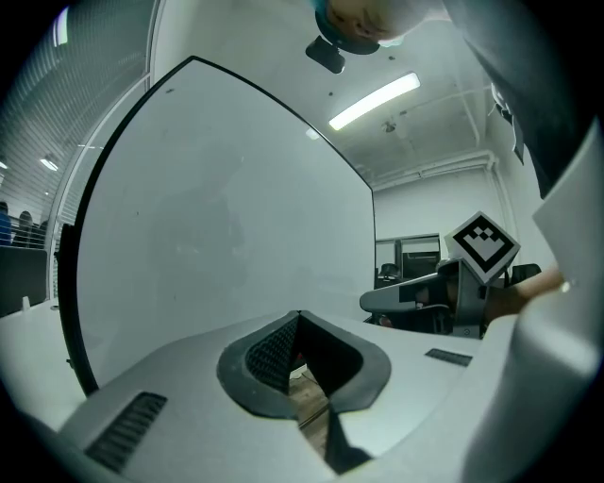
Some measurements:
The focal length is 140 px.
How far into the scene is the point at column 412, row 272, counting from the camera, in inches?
82.3 inches

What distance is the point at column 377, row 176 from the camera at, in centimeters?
265.8 centimeters

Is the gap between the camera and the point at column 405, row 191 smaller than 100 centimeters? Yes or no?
no

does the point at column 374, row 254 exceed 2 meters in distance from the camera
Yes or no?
no

